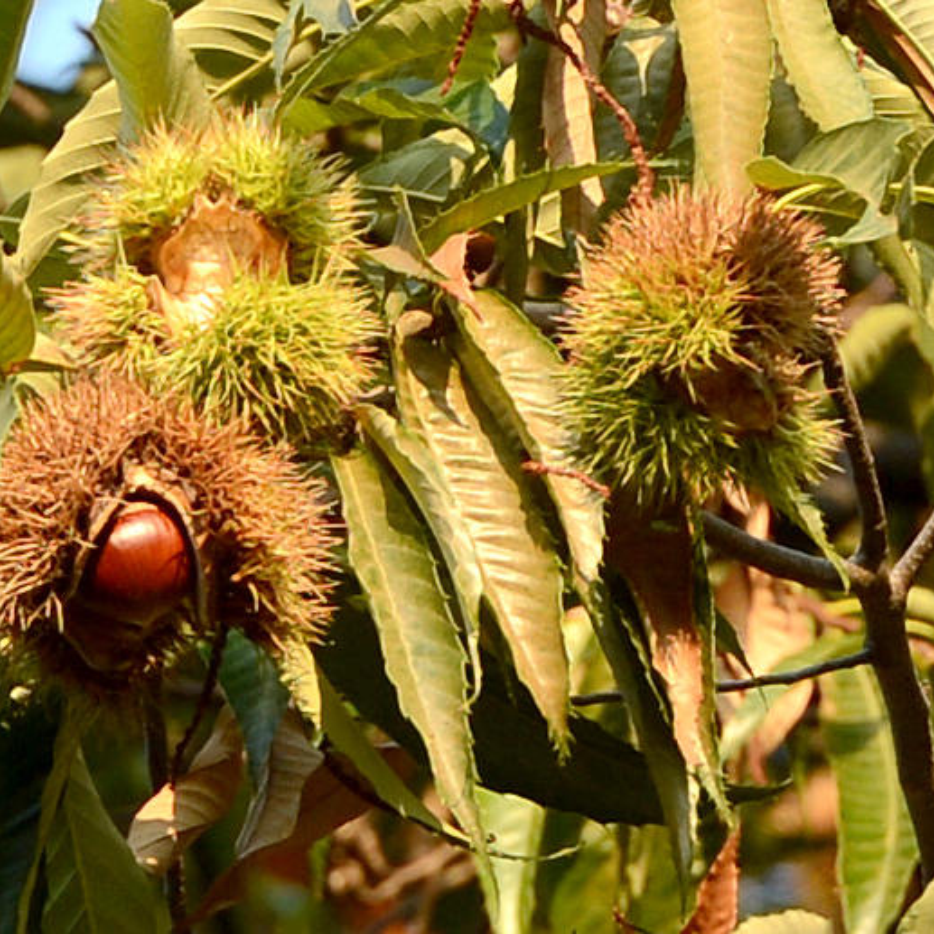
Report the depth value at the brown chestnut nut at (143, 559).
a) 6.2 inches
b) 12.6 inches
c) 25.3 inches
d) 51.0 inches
c) 25.3 inches
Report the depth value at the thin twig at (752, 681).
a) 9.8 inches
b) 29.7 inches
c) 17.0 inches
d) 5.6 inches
b) 29.7 inches
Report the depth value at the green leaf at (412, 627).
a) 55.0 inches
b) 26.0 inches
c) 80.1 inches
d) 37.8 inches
b) 26.0 inches
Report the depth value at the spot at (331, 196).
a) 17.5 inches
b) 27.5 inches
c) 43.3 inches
b) 27.5 inches
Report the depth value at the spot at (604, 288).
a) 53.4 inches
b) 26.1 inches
b) 26.1 inches
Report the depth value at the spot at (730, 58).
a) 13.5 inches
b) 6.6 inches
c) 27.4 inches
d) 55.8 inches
c) 27.4 inches
